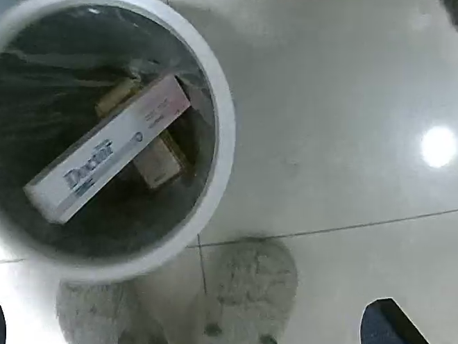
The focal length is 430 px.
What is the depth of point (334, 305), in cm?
60.4
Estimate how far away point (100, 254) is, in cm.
36.9
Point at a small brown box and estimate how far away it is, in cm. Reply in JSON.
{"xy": [162, 163], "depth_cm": 48.7}
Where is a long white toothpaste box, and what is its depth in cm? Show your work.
Position in the image: (109, 149)
Opposite edges: (94, 128), (127, 164)
Apparent span = sqrt((127 - 94)^2 + (164 - 128)^2) = 49 px
Real span: about 4.7 cm
Depth = focal length * real span / apparent span = 430 * 4.7 / 49 = 41.2 cm
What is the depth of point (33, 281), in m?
0.633
